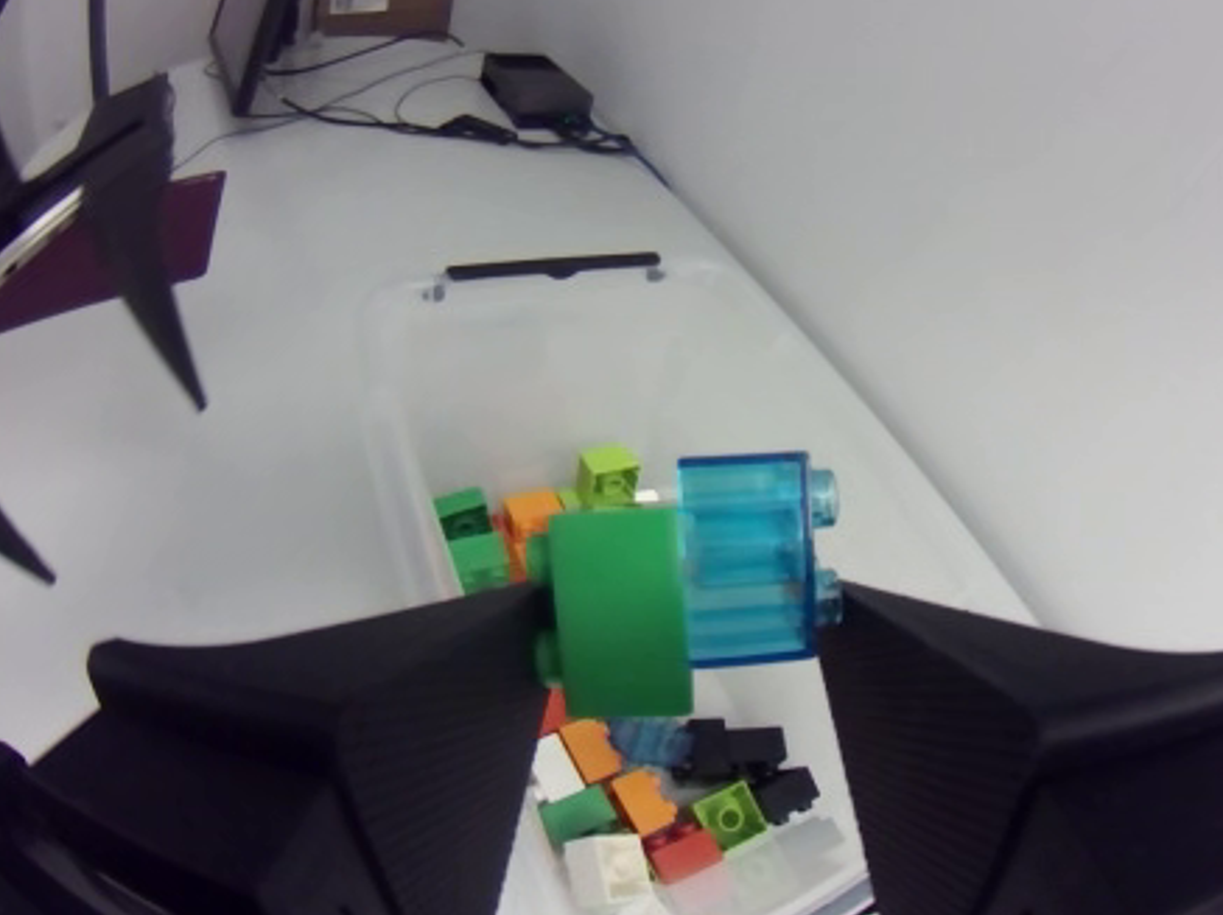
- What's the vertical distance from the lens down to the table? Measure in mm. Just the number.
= 341
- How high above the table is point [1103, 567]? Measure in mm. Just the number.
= 73
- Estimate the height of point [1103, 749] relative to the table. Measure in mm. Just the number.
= 299
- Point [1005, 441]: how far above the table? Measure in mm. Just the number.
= 76
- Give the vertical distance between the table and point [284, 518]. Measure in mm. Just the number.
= 0
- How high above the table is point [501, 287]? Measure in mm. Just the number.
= 175
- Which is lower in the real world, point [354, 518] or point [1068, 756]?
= point [354, 518]
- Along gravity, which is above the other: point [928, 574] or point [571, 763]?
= point [928, 574]
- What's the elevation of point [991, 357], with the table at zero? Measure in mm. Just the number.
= 120
